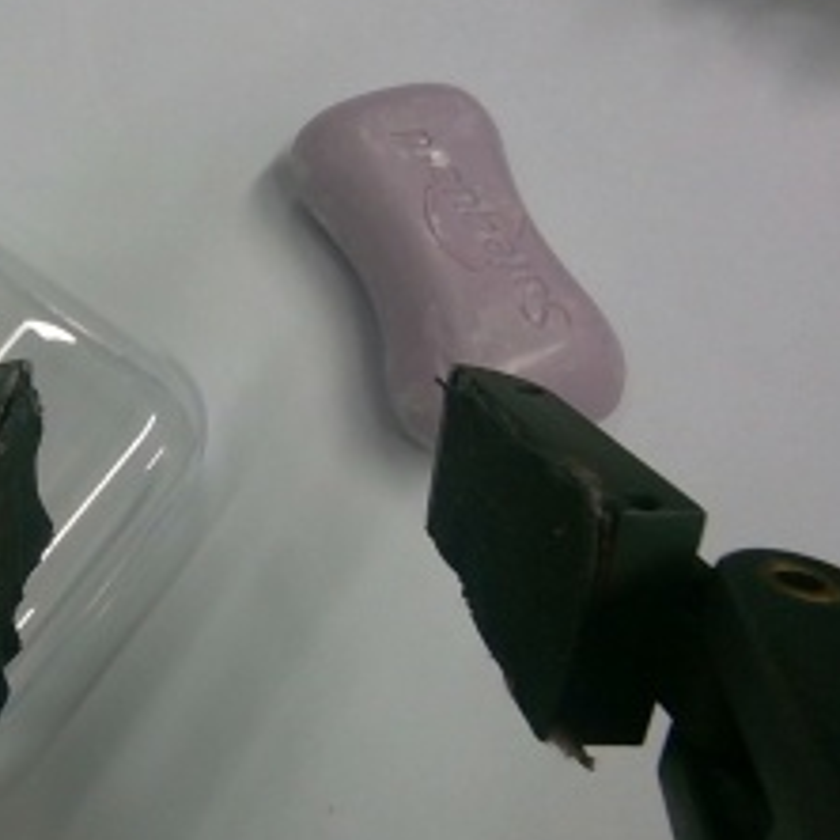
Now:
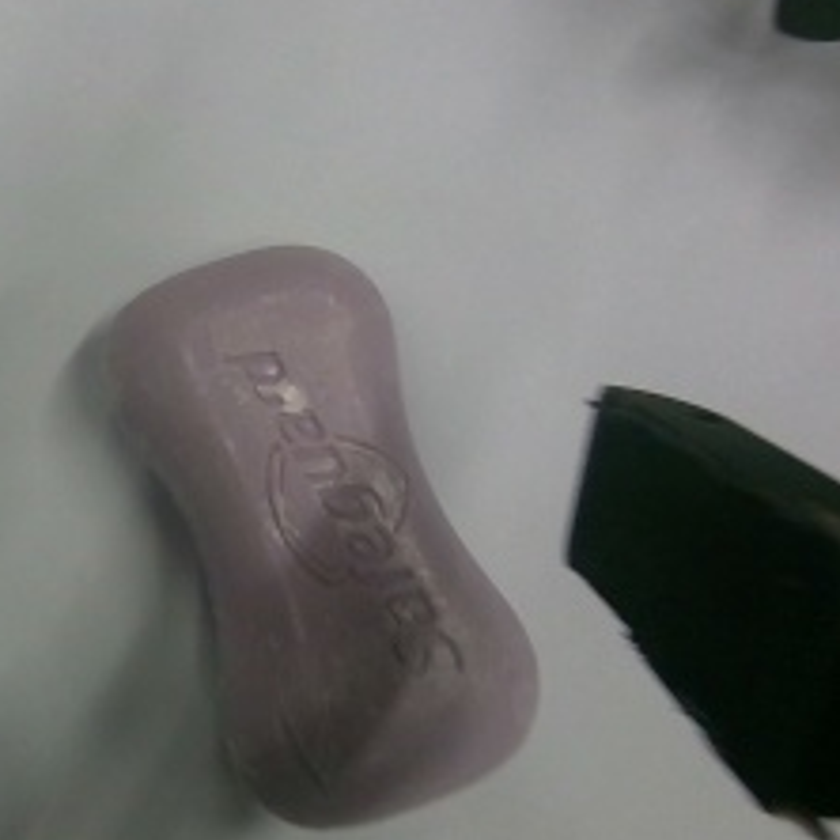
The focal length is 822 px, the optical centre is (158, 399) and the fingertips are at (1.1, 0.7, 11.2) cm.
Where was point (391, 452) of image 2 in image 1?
[509, 197]
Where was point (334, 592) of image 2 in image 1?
[477, 274]
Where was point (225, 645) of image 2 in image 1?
[387, 332]
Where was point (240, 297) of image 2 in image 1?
[397, 99]
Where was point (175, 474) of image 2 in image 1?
[352, 218]
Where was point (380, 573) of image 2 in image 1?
[508, 264]
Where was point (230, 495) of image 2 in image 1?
[395, 217]
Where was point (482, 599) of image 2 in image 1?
[581, 292]
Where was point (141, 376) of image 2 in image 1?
[327, 152]
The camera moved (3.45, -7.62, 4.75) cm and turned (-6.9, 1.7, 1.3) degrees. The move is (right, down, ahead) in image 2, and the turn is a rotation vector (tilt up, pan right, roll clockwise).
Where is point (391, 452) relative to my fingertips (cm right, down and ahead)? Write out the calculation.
Match in image 1: (509, 197)
Lens distortion: small
With the camera's turn undone = (509, 197) rotated by (6.9, -1.7, -1.3) degrees = (487, 84)
Parallax in y = 84 - 452 = -368 px
Pixels from centre = 84 - 399 = -315 px
Depth = (focal length * move down - pixels from centre * move ahead) / parallax = (822 * (-7.62) - (-315) * 4.75) / (-368) = (-6263.64 - (-1496.25)) / (-368) = -4767.39 / (-368) = 13.0 cm
Right of the camera = (x - centre x) * depth / focal length = (391 - 158) * 13.0 / 822 = 3.7 cm
Down from the camera = (y - centre y) * depth / focal length = (452 - 399) * 13.0 / 822 = 0.8 cm
Offset = (right, down, depth) - fingertips = (3.7, 0.8, 13.0) - (1.1, 0.7, 11.2) = (2.6, 0.1, 1.8) cm
Between the fingers? no
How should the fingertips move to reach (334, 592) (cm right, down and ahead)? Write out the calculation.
Match in image 1: (477, 274)
Lens distortion: small
With the camera's turn undone = (477, 274) rotated by (6.9, -1.7, -1.3) degrees = (453, 165)
Parallax in y = 165 - 592 = -427 px
Pixels from centre = 165 - 399 = -234 px
Depth = (focal length * move down - pixels from centre * move ahead) / parallax = (822 * (-7.62) - (-234) * 4.75) / (-427) = (-6263.64 - (-1111.5)) / (-427) = -5152.14 / (-427) = 12.1 cm
Right of the camera = (x - centre x) * depth / focal length = (334 - 158) * 12.1 / 822 = 2.6 cm
Down from the camera = (y - centre y) * depth / focal length = (592 - 399) * 12.1 / 822 = 2.8 cm
Offset = (right, down, depth) - fingertips = (2.6, 2.8, 12.1) - (1.1, 0.7, 11.2) = (1.5, 2.1, 0.9) cm
Between the fingers? no
